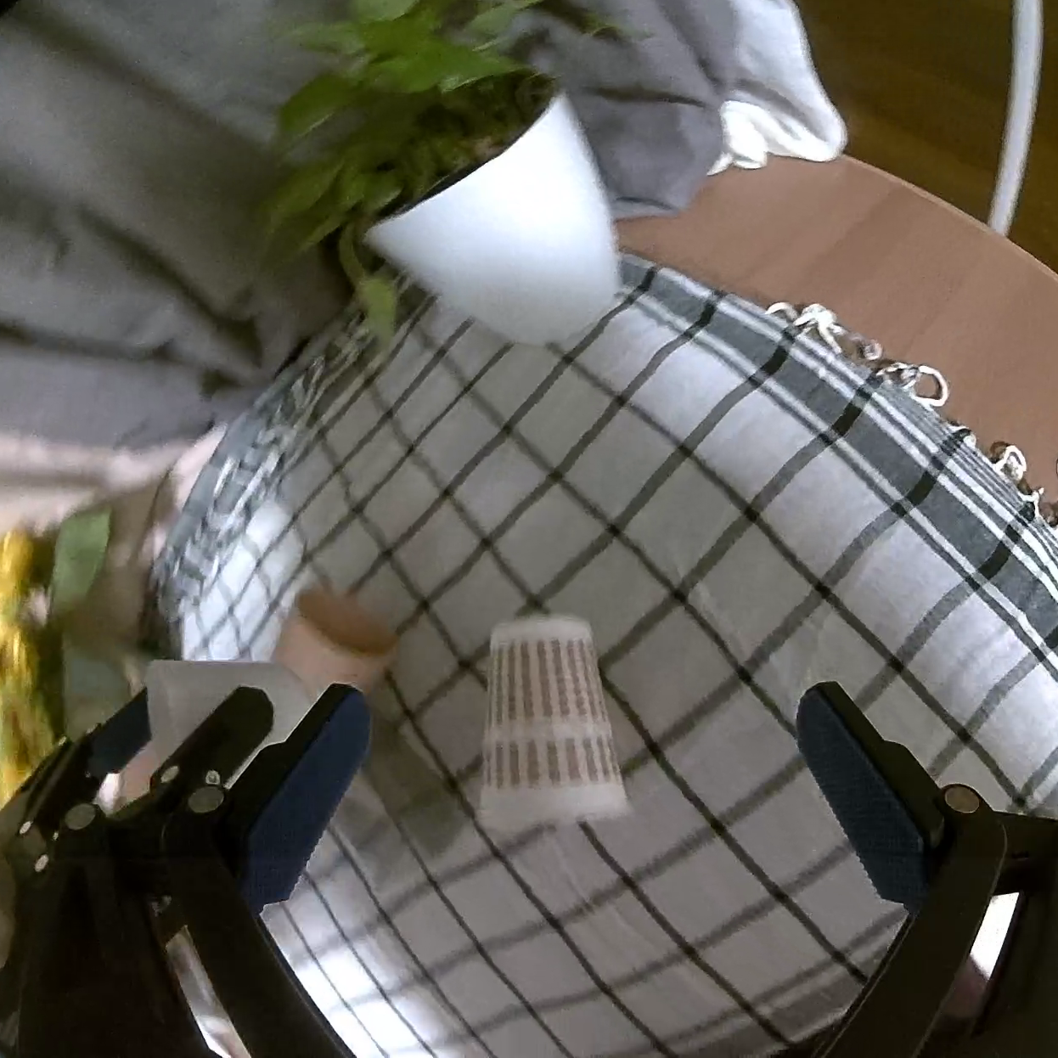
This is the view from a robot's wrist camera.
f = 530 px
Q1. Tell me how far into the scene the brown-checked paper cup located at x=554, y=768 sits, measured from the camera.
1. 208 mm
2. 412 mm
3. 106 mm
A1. 1.

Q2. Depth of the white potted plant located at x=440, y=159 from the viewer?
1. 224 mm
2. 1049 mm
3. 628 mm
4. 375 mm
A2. 1.

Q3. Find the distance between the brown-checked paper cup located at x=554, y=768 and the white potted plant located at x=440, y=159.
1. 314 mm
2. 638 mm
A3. 1.

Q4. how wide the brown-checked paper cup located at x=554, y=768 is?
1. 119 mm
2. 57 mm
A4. 2.

